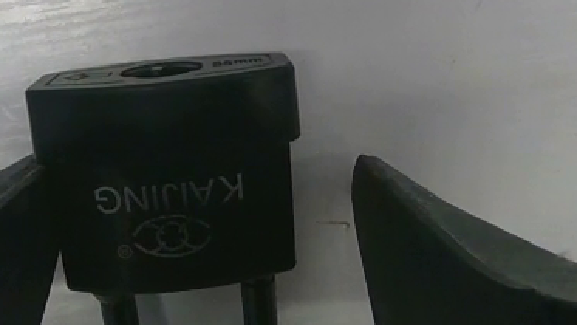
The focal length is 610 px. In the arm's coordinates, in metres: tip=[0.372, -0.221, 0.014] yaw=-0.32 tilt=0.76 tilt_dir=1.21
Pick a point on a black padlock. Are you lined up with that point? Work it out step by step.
Black padlock: pixel (166, 152)
Spot straight below the gripper: (207, 163)
Offset right in the image ≈ -0.008 m
Offset up in the image ≈ 0.009 m
Image right, in the arm's axes = (cos(yaw), sin(yaw)) = (cos(-0.32), sin(-0.32)) = (0.949, -0.315)
Image up, in the arm's axes = (-sin(yaw), cos(yaw)) = (0.315, 0.949)
Move = offset right × image right + offset up × image up = -0.008 × (0.949, -0.315) + 0.009 × (0.315, 0.949) = (-0.005, 0.011) m
Target = tip + move = (0.372, -0.221) + (-0.005, 0.011) = (0.367, -0.210) m
Distance to move = √((-0.005)² + 0.011²) = 0.012 m
Lined up (within 0.02 m)? 0.012 < 0.02, so yes
